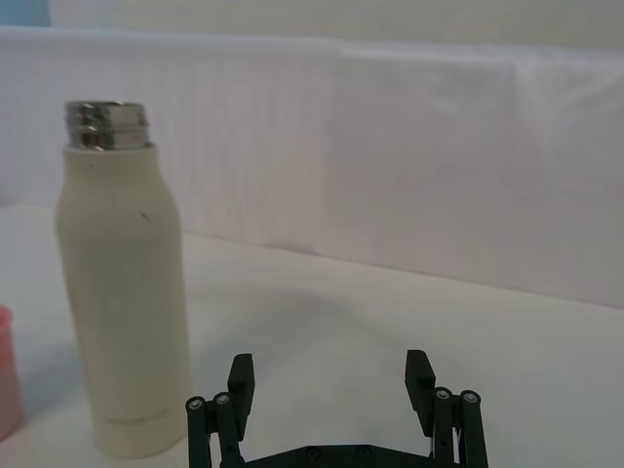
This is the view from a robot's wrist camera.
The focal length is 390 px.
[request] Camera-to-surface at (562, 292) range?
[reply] 49.8 centimeters
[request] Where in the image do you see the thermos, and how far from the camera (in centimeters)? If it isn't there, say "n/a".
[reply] (122, 283), 20.7 centimeters
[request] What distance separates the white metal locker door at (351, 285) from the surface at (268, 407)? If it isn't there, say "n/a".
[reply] n/a
